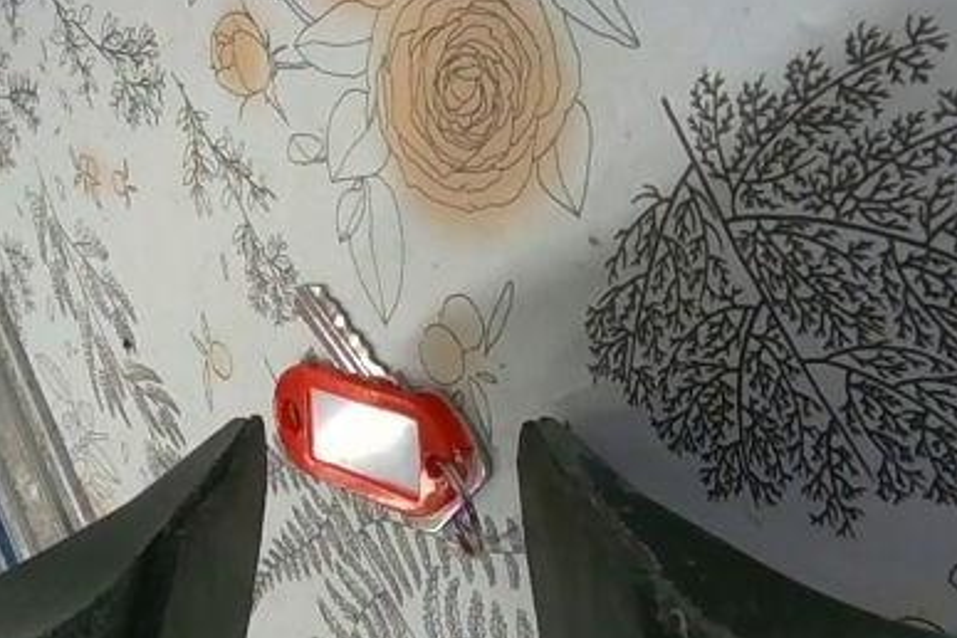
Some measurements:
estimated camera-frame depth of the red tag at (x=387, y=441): 17.3 centimeters
